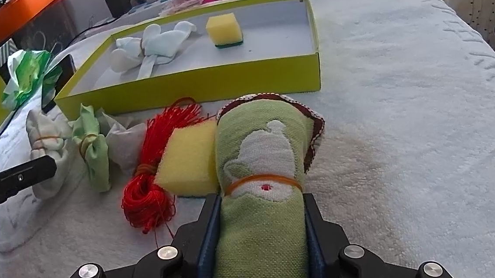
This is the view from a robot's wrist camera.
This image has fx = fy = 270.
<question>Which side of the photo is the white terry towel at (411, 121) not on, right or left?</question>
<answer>left</answer>
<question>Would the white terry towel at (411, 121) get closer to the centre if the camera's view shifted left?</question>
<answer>no</answer>
